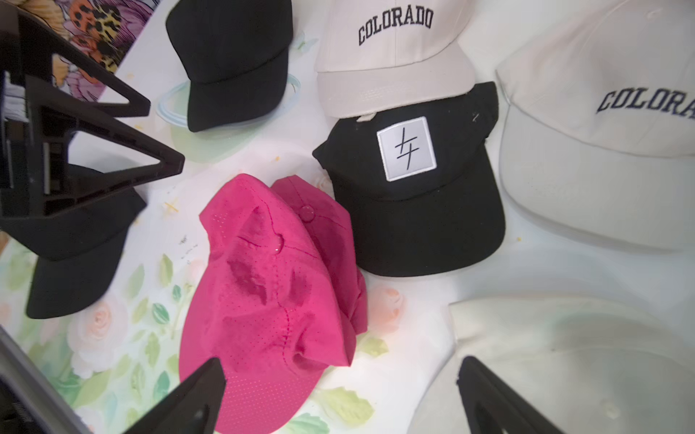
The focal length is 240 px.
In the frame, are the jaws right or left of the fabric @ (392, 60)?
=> Left.
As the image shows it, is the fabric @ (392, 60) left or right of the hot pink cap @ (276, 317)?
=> Right.
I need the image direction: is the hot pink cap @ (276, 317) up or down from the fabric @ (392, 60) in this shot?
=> Down.
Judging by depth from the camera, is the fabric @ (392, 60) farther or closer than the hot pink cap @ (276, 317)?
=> Farther.
